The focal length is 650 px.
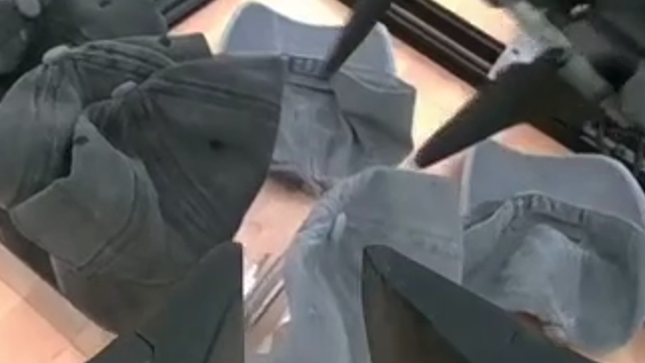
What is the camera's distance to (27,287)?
439 millimetres

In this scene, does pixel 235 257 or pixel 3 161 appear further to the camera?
pixel 3 161

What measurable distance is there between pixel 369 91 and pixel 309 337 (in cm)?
31.3

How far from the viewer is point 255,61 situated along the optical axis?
413 mm

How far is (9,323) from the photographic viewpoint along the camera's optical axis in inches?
16.83

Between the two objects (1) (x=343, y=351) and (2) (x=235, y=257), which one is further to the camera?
(1) (x=343, y=351)

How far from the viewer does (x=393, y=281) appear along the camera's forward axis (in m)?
0.091

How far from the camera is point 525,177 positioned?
645 millimetres

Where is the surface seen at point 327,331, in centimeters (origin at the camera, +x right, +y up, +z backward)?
(0.1, -7.4, -32.6)

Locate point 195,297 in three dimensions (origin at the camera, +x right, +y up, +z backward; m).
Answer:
(-0.017, -0.015, -0.083)

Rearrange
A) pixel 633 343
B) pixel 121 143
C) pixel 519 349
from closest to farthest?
pixel 519 349, pixel 121 143, pixel 633 343

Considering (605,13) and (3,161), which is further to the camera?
(3,161)

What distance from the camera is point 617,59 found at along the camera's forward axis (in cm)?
27.8

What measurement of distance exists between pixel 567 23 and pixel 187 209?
9.06 inches

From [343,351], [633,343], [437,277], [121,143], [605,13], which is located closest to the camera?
[437,277]

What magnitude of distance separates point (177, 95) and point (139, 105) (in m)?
0.025

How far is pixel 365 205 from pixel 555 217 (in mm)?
275

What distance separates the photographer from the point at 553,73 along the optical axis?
287 mm

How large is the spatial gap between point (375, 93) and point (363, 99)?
0.56 inches

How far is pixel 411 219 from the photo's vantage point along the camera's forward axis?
38.5 centimetres

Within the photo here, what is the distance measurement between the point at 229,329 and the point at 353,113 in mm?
532

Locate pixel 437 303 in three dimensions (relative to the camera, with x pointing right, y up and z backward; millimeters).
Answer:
(14, -15, -84)

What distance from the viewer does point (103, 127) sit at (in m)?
0.369
